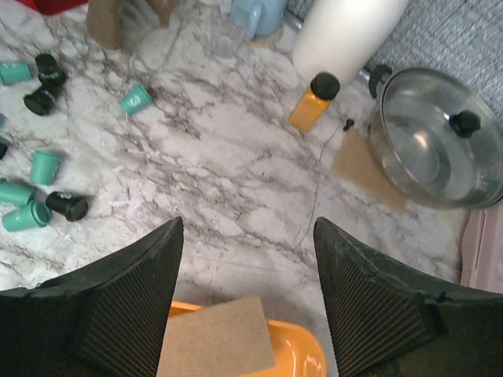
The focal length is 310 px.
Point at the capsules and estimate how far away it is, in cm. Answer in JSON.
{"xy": [45, 166], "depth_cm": 40.1}
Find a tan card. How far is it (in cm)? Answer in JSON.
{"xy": [216, 342], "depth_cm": 35.6}
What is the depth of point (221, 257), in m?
0.446
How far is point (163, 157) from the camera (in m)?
0.472
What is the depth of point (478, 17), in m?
0.496
